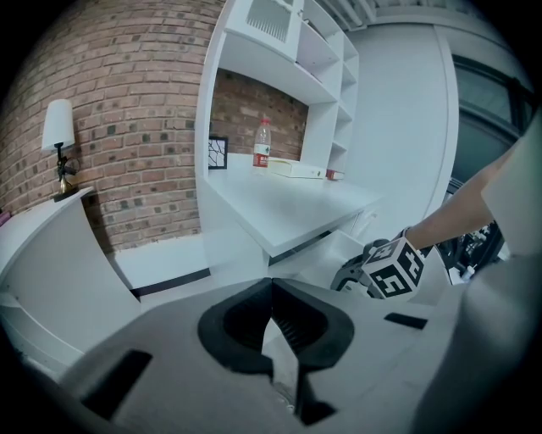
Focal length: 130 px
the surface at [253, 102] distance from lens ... 0.599 meters
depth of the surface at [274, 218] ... 0.186 meters
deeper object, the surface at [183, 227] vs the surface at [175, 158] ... the surface at [183, 227]
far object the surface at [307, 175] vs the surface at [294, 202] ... the surface at [307, 175]
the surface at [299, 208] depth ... 0.240 meters
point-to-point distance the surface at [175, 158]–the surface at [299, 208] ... 0.641 meters
